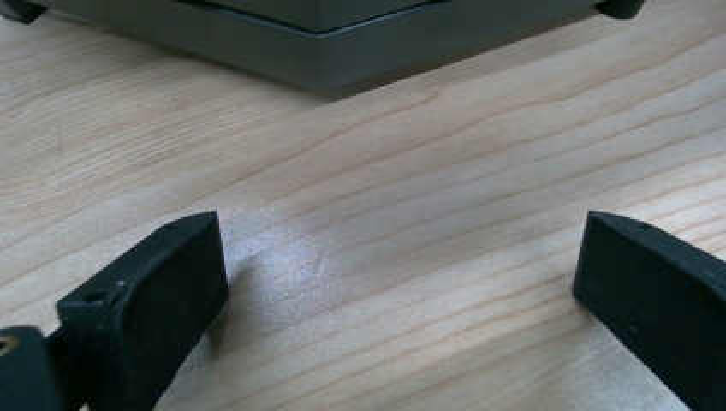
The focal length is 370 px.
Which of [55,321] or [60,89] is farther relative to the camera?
[60,89]

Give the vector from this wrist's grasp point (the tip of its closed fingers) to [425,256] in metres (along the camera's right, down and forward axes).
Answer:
(0.012, 0.010, 0.013)

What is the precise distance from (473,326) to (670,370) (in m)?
0.05

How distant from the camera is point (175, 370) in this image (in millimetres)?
74

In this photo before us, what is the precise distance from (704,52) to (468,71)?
0.11 metres

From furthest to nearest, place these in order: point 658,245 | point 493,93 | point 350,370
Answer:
point 493,93 > point 350,370 > point 658,245

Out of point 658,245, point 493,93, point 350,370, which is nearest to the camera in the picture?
point 658,245

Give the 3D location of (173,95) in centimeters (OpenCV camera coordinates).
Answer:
(-8.4, -4.9, 16.3)

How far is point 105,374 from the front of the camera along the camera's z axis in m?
0.06

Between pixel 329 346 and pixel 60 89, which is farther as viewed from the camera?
pixel 60 89

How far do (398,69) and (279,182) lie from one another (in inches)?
2.96

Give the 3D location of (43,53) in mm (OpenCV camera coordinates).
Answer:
(-152, -72, 175)

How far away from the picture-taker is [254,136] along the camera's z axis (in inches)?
5.96

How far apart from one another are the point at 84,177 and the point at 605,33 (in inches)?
9.35

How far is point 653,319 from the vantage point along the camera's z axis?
0.07 m

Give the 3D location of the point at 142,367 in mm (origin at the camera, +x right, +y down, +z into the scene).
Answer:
(-39, 28, 65)

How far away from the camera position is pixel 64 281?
12.6cm

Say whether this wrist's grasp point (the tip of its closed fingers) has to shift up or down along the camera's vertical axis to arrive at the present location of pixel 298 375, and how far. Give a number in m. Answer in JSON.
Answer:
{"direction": "down", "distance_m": 0.043}

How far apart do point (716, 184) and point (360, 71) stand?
0.14 meters

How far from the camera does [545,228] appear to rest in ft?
0.43

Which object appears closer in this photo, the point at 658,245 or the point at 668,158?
the point at 658,245

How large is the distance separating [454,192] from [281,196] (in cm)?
6.4

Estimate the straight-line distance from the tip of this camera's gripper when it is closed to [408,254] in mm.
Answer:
17

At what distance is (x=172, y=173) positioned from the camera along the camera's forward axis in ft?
0.47

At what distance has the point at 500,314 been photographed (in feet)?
0.39

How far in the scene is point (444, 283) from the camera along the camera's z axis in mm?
122

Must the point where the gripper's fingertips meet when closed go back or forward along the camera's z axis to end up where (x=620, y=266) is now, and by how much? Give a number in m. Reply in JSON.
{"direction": "back", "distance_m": 0.033}
